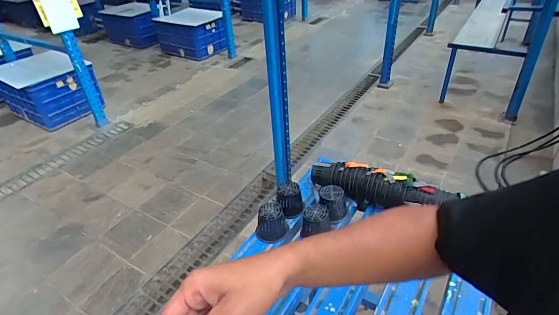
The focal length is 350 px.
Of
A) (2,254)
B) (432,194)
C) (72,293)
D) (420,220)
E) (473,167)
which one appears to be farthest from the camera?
(473,167)

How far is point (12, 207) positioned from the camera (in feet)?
7.178

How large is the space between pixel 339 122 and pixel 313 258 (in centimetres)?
254.9

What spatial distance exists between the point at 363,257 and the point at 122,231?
1884 millimetres

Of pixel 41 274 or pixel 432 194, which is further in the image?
pixel 41 274

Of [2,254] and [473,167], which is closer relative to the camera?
[2,254]

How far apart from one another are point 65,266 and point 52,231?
351 mm

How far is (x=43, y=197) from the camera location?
2.248 meters

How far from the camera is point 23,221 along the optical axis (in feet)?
6.791

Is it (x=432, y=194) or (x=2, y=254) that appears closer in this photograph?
(x=432, y=194)

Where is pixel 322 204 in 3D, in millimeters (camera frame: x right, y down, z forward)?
(99, 108, 802)

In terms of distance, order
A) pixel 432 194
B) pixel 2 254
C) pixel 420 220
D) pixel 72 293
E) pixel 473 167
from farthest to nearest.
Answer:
pixel 473 167 > pixel 2 254 > pixel 72 293 > pixel 432 194 > pixel 420 220

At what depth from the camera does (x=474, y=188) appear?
2.139 m

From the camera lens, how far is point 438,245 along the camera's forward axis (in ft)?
1.304

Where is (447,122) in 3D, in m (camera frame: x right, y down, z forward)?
(1.255, -0.262, 2.602)

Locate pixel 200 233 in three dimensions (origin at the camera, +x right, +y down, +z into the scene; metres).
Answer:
(-0.443, 0.427, 1.957)

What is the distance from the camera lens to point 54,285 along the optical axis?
5.560 feet

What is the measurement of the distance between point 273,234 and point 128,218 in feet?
4.958

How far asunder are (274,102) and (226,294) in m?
1.559

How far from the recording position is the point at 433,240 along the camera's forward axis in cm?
39.8

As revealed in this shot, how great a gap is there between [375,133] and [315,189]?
1.828 metres

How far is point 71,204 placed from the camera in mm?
2215

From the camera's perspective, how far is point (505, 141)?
2391 millimetres
